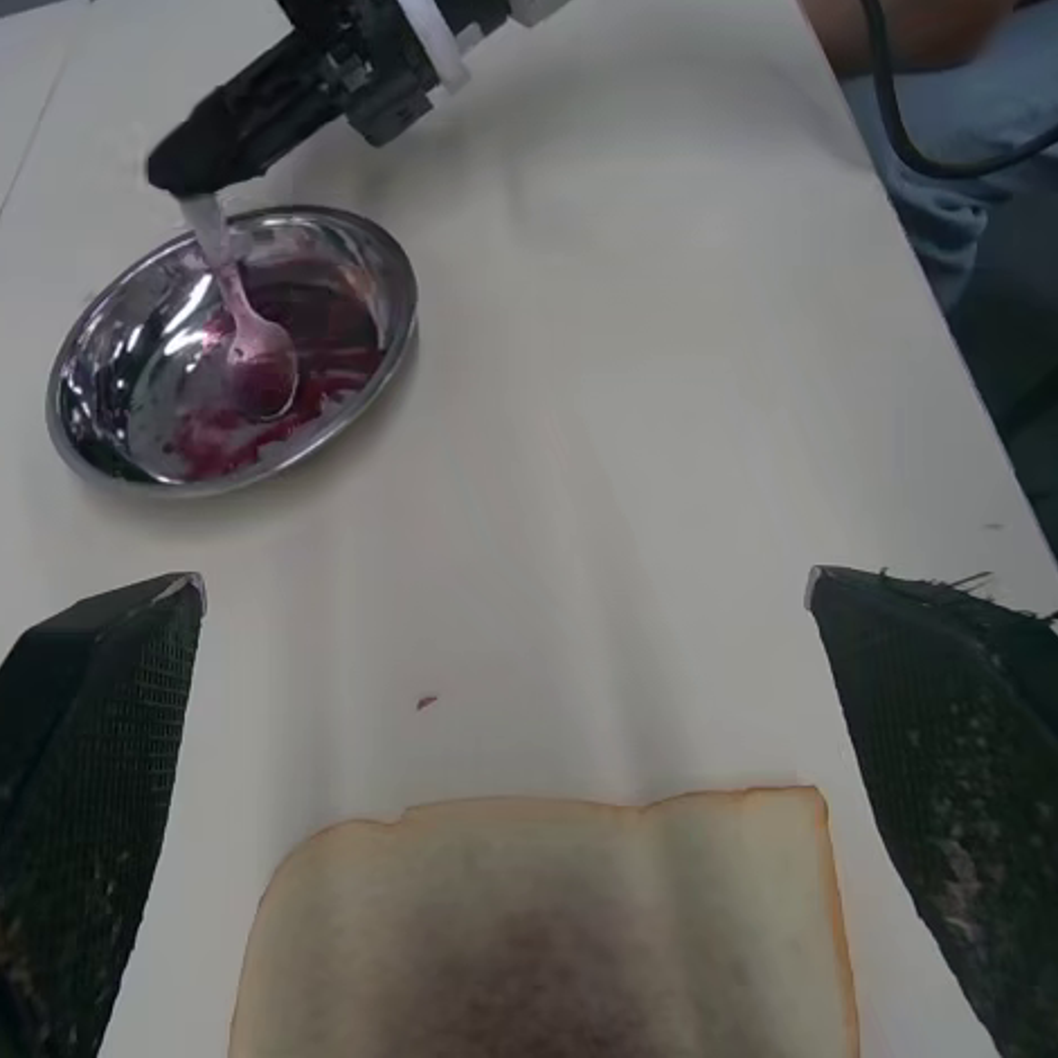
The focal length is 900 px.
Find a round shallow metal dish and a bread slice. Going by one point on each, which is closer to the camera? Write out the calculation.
Round shallow metal dish: at (118, 395), depth ~ 33.0 cm
Bread slice: at (485, 928), depth ~ 20.3 cm
Compare the depths: 20.3 < 33.0
Closer to the camera: bread slice
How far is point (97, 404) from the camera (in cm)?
32.3
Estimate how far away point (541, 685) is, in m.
0.239
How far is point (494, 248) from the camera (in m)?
0.336
